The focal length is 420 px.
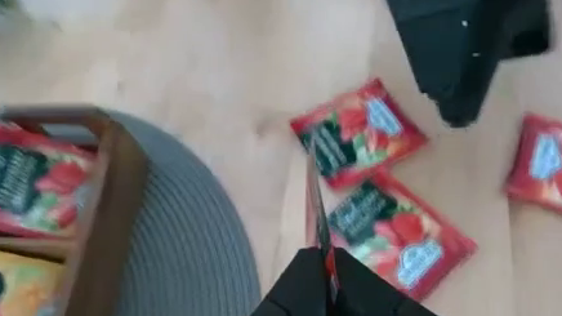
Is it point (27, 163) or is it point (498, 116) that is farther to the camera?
point (498, 116)

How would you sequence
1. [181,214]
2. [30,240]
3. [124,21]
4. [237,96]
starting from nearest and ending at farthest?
[30,240]
[181,214]
[237,96]
[124,21]

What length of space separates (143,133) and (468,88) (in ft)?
0.755

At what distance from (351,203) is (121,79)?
218 mm

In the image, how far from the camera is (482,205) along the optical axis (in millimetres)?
258

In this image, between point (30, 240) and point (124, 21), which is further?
point (124, 21)

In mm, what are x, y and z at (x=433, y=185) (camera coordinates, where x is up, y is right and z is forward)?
(-18, 98, 269)

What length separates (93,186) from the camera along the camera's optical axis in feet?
0.799

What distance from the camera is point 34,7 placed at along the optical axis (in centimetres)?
41.4

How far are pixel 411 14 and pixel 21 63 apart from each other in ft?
1.162

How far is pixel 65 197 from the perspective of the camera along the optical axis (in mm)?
254

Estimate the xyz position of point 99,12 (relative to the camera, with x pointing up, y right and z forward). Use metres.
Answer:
(0.136, -0.170, 0.398)

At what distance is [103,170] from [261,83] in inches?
5.43

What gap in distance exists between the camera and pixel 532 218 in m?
0.250

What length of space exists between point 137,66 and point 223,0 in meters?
0.099

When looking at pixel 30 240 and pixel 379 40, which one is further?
pixel 379 40

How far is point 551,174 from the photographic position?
0.258 metres

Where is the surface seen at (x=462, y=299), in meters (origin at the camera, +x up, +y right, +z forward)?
(-0.080, 0.103, 0.231)

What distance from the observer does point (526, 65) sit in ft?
1.009

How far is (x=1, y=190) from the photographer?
242 millimetres

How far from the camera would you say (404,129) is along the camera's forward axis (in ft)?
0.943

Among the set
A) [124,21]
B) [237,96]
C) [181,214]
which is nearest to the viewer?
[181,214]

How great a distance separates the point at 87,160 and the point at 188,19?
170mm
